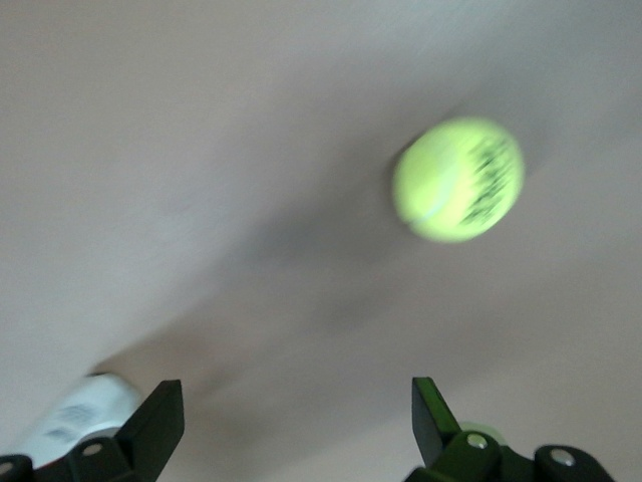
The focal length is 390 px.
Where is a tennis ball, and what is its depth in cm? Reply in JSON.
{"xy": [457, 180], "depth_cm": 21.3}
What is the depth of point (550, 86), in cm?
23.4
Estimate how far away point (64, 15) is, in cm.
25.9
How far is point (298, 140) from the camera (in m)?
0.27
